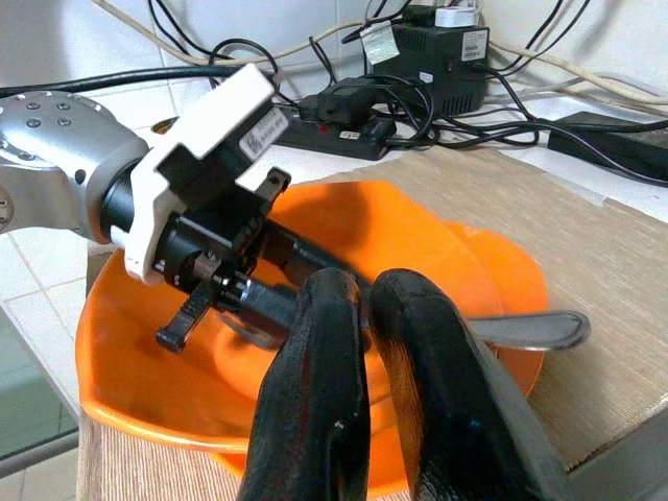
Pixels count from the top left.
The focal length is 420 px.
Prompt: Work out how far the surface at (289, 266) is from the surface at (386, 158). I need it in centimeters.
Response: Approximately 30 cm.

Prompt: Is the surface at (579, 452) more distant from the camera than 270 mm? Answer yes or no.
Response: No.

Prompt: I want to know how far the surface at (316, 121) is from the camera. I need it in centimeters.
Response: About 51 cm.

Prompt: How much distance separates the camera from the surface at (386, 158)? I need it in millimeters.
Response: Around 483 mm.

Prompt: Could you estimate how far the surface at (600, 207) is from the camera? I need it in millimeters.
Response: Close to 356 mm.

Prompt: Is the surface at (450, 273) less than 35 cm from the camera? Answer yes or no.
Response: Yes.

